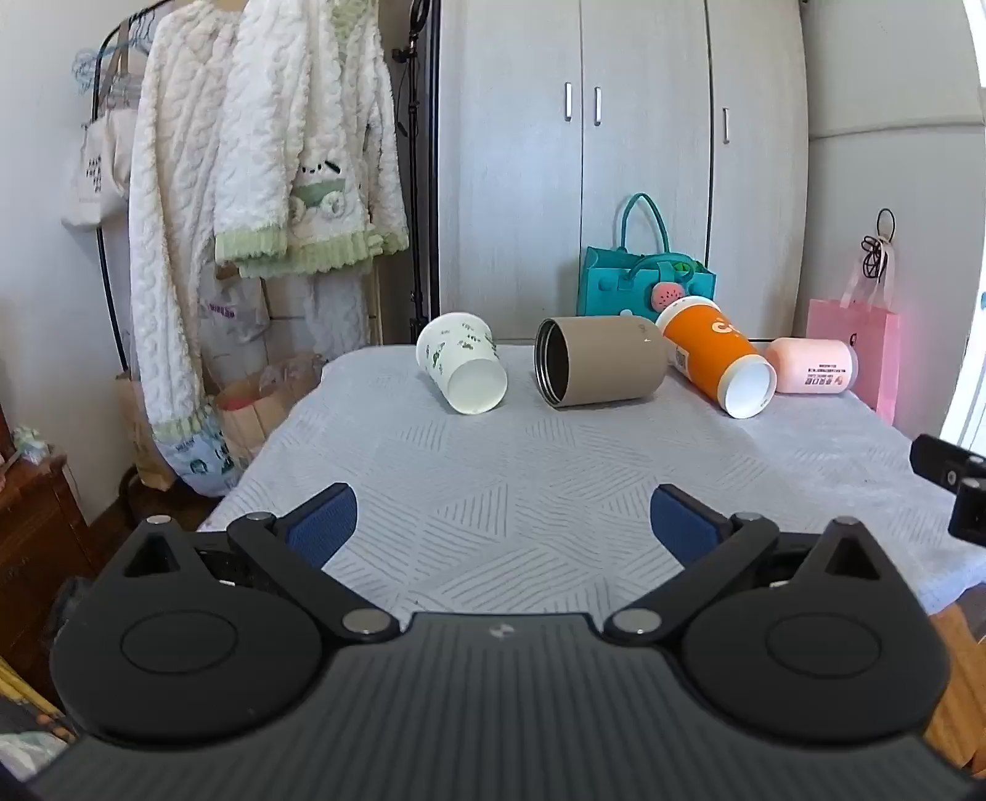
length of the beige tumbler at (x=586, y=360) (cm): 12
the pink bag at (x=871, y=329) distance from viewpoint (cm): 76
nearest to cam (the teal bag at (x=617, y=279)|the orange cup at (x=713, y=354)): orange cup
the beige tumbler at (x=586, y=360) width (cm): 7
Distance (the beige tumbler at (x=586, y=360), the pink bag at (x=871, y=329)) (cm): 86
